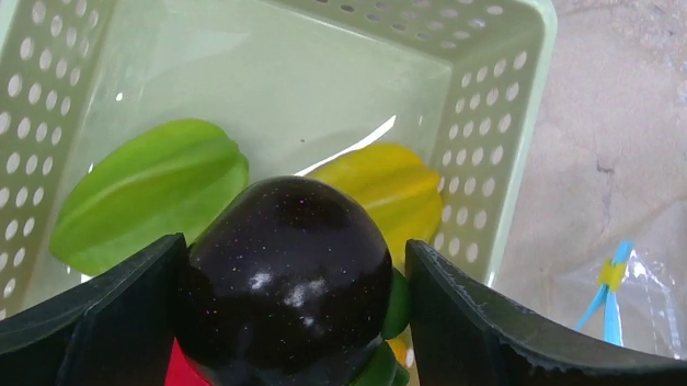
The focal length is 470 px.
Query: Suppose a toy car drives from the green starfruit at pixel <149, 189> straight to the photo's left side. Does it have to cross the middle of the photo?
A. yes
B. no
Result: B
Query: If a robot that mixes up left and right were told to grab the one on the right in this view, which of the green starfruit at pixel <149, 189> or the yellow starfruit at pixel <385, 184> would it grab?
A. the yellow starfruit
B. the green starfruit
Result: B
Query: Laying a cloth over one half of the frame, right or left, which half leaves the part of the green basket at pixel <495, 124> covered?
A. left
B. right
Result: B
